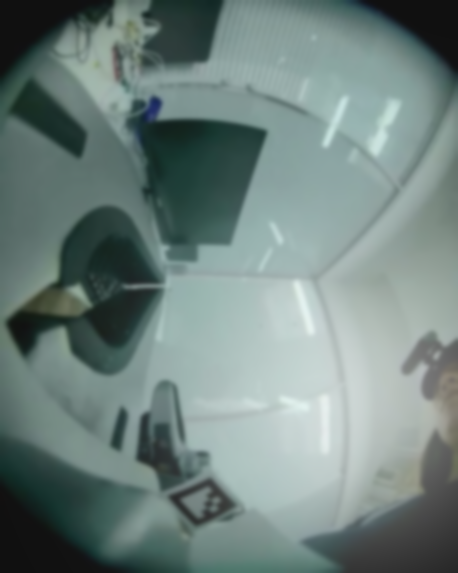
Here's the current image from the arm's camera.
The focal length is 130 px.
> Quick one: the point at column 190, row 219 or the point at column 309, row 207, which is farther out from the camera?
point at column 309, row 207
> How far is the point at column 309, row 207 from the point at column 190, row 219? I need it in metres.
0.730
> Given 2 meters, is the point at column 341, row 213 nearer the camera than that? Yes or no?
yes
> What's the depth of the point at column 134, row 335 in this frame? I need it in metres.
0.060
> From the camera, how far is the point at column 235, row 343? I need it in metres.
1.015
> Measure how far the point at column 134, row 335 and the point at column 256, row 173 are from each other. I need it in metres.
0.786
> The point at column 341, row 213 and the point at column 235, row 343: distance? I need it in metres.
1.248
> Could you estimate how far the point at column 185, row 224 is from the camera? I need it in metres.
0.620
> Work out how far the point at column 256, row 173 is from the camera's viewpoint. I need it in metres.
0.550
